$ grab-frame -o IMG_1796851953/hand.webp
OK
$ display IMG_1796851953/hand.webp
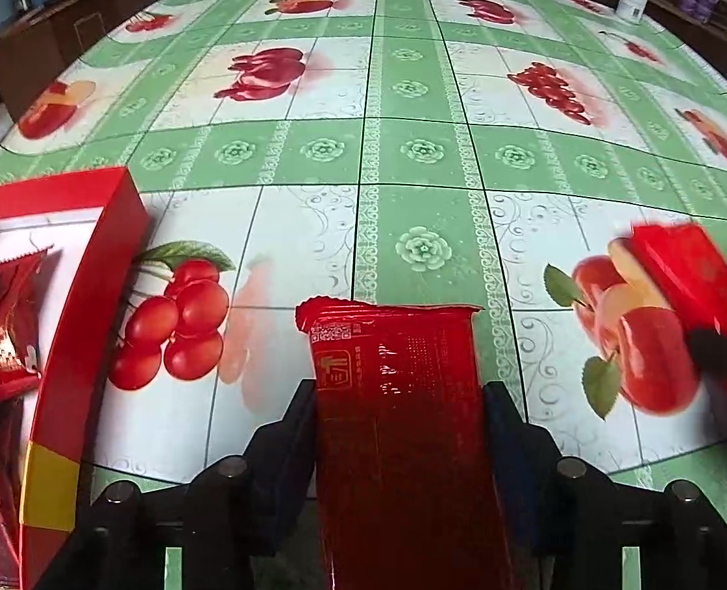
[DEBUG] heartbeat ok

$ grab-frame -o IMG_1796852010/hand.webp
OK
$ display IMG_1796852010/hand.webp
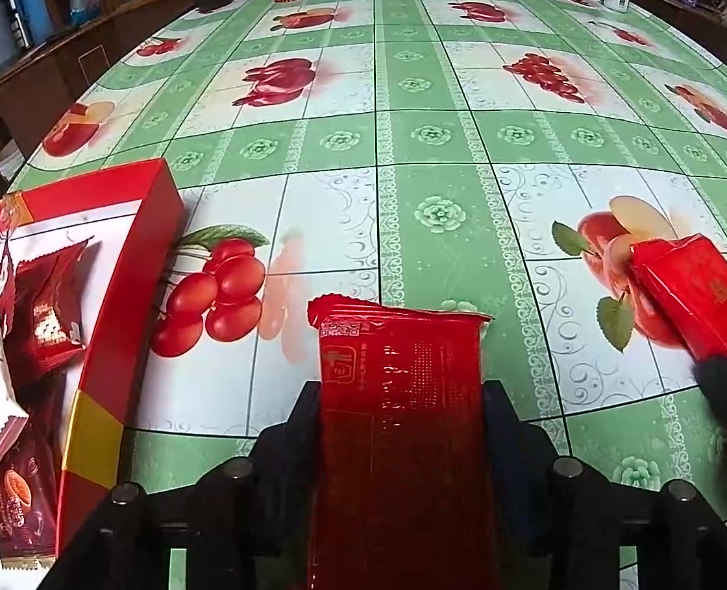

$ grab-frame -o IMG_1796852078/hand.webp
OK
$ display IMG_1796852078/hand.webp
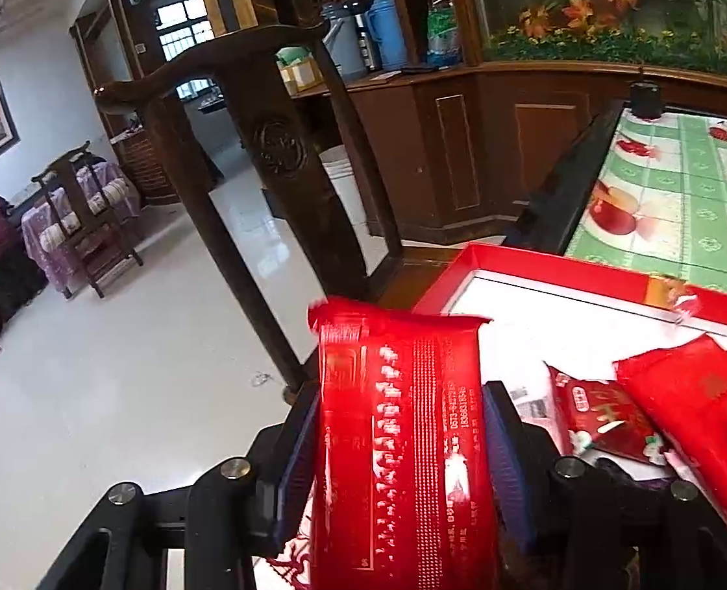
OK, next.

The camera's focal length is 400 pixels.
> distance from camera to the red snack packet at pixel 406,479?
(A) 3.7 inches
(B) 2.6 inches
A
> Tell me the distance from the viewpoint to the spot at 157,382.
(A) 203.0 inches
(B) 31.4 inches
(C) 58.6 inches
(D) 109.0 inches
C
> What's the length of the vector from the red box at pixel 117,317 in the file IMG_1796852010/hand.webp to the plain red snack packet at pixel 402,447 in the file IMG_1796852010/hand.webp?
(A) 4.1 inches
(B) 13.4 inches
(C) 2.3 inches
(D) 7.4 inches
A
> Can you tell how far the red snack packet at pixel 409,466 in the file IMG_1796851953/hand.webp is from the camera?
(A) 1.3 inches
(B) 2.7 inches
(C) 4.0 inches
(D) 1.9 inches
C
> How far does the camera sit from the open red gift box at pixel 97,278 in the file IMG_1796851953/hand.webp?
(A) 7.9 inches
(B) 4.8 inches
B
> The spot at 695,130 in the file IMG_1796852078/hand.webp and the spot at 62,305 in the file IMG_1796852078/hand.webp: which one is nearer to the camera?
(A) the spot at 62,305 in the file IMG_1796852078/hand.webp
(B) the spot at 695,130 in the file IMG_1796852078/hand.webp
B
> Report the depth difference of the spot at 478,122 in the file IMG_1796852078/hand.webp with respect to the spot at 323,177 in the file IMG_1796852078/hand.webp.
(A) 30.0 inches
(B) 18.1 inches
A
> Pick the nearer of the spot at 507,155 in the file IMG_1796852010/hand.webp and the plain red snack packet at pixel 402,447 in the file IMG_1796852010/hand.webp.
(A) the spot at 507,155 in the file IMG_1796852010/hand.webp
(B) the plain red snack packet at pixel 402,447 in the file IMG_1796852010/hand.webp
B
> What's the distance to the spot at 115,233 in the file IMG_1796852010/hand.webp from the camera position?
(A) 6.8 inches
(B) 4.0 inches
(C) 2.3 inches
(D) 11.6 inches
A
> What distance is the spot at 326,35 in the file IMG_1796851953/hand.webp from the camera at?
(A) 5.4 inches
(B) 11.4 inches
B
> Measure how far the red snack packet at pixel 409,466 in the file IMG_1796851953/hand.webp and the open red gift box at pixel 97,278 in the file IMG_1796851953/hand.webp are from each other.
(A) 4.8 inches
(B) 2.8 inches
A
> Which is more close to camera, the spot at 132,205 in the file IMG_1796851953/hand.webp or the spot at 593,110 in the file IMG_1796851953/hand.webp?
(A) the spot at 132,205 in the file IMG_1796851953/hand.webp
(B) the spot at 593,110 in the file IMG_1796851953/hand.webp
A
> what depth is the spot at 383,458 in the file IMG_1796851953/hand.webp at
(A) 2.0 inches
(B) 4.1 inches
B
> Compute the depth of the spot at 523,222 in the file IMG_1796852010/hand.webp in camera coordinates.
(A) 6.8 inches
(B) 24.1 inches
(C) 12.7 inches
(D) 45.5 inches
A
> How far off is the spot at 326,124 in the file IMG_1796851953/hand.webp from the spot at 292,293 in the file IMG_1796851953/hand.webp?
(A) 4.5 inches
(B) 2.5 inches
A
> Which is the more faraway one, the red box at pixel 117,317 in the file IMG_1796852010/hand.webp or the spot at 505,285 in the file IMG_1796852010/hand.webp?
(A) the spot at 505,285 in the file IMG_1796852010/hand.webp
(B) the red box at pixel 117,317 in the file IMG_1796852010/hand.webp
A
